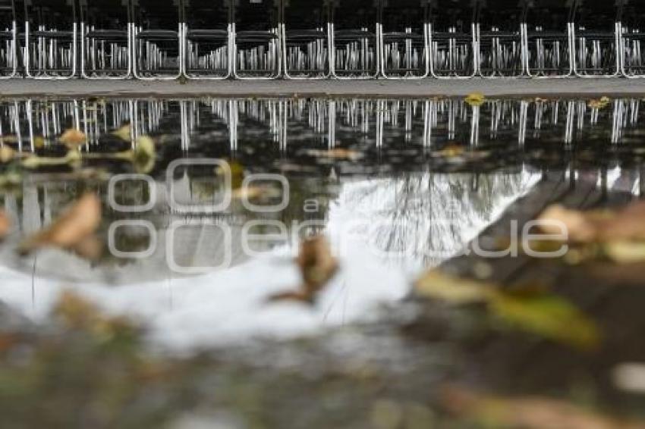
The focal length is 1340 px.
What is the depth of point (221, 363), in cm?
61.4
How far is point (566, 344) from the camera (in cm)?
63.0
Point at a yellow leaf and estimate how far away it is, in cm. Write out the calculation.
Pixel: (451, 288)
Edge pixels: (415, 283), (489, 294)
Size in the image = sqrt((489 - 415)^2 + (294 - 283)^2) = 75 px
Physical size ≈ 4.0 cm
Distance = focal length * physical size / size in the image = 1340 * 4.0 / 75 = 71.5 cm
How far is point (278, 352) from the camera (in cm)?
62.9
